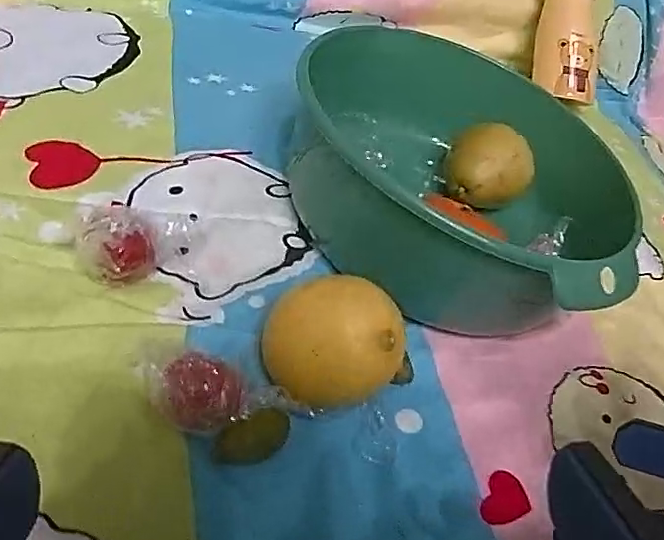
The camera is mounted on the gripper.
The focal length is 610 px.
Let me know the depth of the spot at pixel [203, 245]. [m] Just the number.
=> 0.293
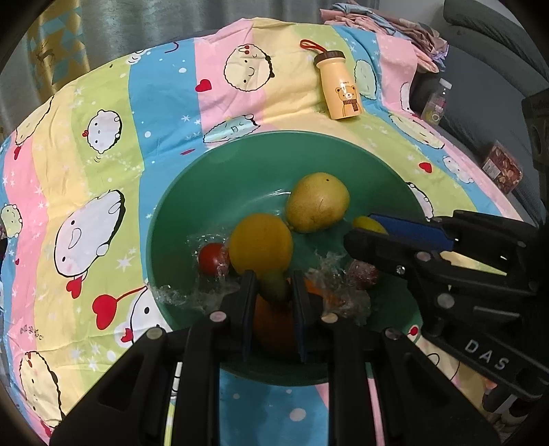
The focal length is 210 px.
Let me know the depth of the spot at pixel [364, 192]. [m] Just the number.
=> 0.195
